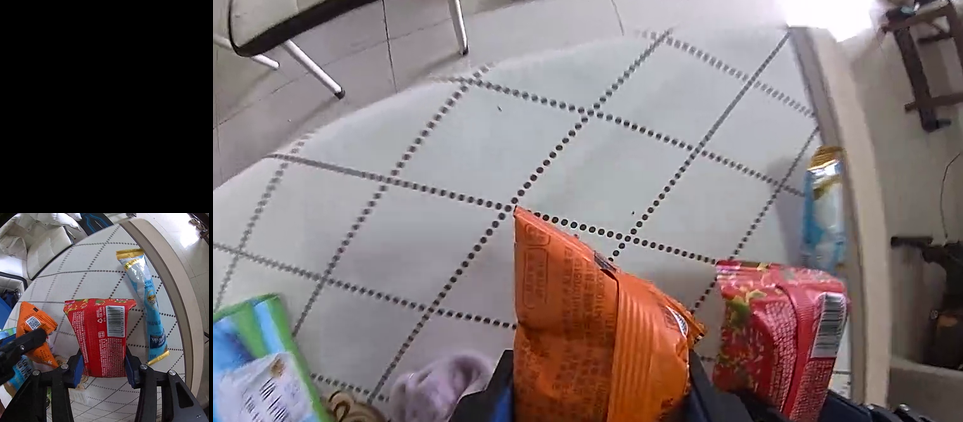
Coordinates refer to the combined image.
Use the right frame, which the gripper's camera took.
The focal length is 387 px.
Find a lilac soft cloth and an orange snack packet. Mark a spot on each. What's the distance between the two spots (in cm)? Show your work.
Lilac soft cloth: pixel (441, 383), depth: about 15.5 cm
Orange snack packet: pixel (594, 345), depth: about 9.7 cm
Offset in the image plane: about 7.6 cm
Depth offset = 15.5 - 9.7 = 5.8 cm
Distance = sqrt(offset in the image plane^2 + depth offset^2) = sqrt(7.6^2 + 5.8^2) = 9.6 cm
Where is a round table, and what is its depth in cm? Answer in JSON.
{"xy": [529, 143], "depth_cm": 18.0}
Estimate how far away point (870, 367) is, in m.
0.262
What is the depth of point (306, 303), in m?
0.160
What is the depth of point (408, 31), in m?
0.772
